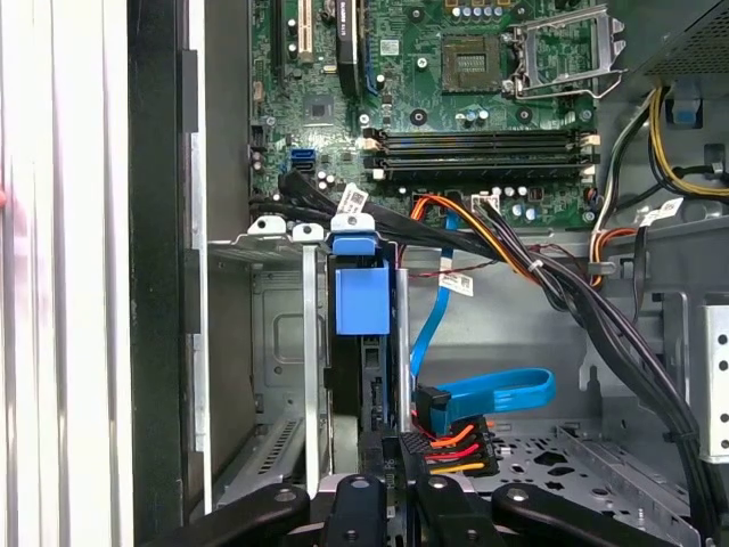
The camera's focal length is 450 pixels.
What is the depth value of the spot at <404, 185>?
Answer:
Somewhere near 32 centimeters.
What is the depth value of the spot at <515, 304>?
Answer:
Somewhere near 34 centimeters.
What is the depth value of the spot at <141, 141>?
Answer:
Somewhere near 17 centimeters.
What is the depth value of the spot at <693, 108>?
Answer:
Somewhere near 33 centimeters.
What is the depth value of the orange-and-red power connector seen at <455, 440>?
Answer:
Somewhere near 18 centimeters.
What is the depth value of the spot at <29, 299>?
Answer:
Somewhere near 35 centimeters.
